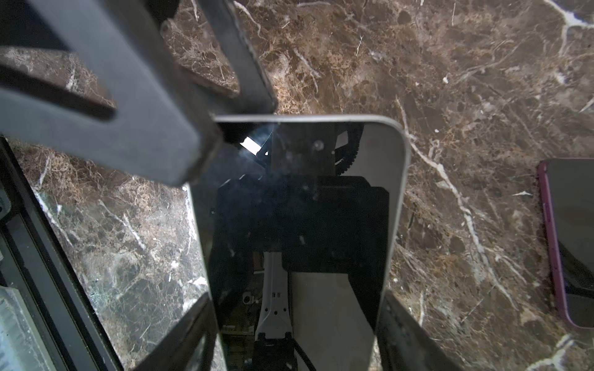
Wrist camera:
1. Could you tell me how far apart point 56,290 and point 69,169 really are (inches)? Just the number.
5.2
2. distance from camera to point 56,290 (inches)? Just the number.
9.3
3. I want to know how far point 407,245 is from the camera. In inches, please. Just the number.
8.4
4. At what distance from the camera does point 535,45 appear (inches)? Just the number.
9.0
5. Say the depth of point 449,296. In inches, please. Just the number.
8.0
